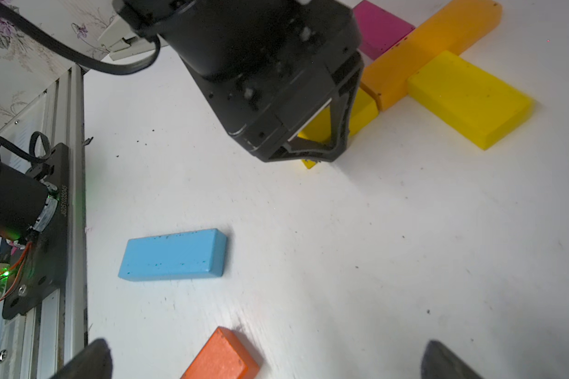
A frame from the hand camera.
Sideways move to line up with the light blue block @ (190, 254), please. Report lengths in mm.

left: 48mm

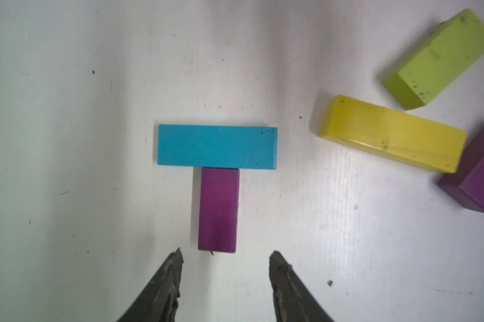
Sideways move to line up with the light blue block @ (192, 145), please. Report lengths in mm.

left: 25mm

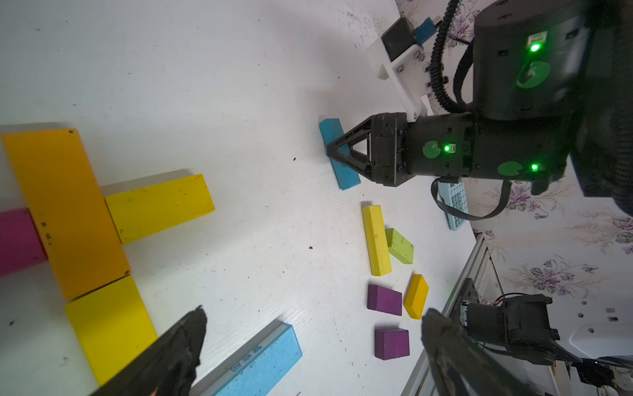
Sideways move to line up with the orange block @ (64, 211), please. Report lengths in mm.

left: 141mm

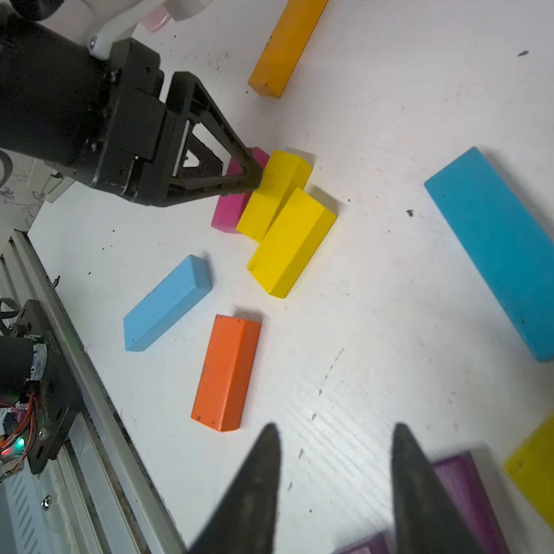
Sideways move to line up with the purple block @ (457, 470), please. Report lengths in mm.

right: 49mm

